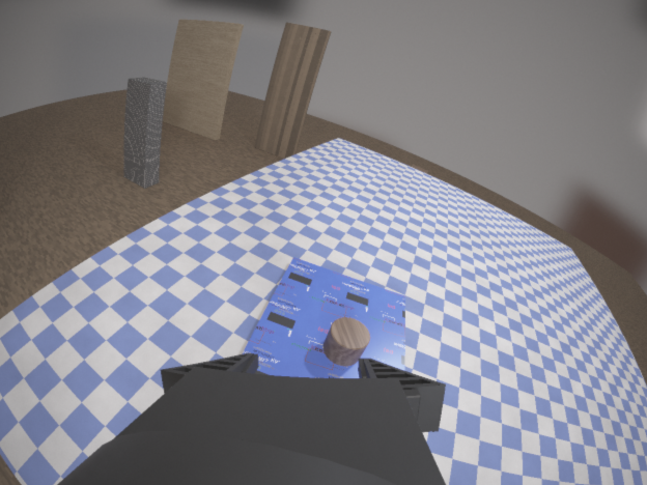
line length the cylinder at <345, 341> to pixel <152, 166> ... 71 inches
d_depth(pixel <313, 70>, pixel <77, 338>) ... 78 inches
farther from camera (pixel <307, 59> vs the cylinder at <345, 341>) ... pixel <307, 59>
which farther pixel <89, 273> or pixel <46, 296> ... pixel <89, 273>
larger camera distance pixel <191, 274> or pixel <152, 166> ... pixel <152, 166>
